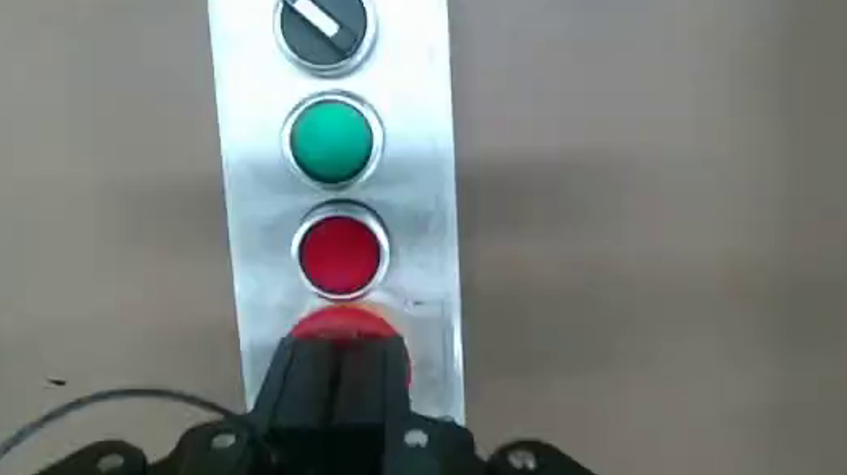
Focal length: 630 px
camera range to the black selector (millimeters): 173
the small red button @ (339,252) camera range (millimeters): 183
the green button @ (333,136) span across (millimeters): 24
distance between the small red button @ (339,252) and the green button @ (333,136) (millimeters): 33
